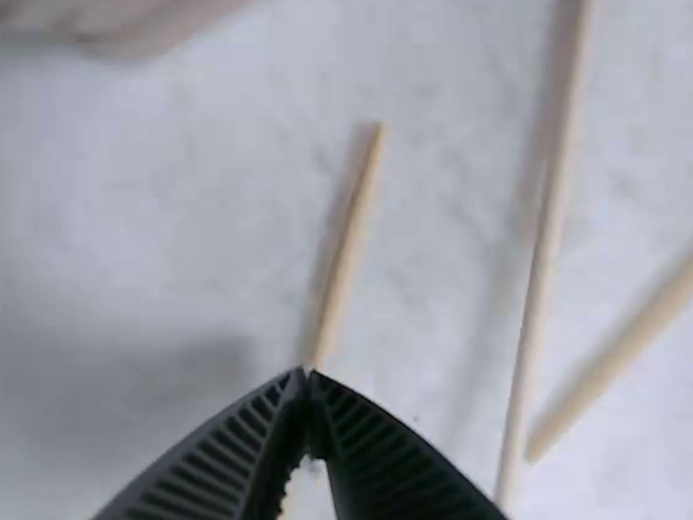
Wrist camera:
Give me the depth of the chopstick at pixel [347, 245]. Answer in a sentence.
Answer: In this image, the depth of the chopstick at pixel [347, 245] is roughly 12.8 cm.
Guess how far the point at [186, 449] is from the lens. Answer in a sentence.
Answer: Seen from the camera, the point at [186, 449] lies at a depth of 9.6 cm.
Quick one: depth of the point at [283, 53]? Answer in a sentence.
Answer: The point at [283, 53] appears at a camera distance of 10.5 cm.
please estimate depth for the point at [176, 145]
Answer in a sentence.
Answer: The camera sees the point at [176, 145] at a depth of 11.2 cm.
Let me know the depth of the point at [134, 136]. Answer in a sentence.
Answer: The point at [134, 136] sits 11.0 cm from the camera.
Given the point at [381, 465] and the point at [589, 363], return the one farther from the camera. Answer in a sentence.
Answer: Of the point at [381, 465] and the point at [589, 363], the camera is farther from the point at [589, 363].
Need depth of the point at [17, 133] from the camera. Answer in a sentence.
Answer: Relative to the camera, the point at [17, 133] sits at a depth of 10.7 cm.
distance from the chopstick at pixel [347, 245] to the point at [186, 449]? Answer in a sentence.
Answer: In the real scene, the chopstick at pixel [347, 245] and the point at [186, 449] are separated by 5.6 cm, point to point.
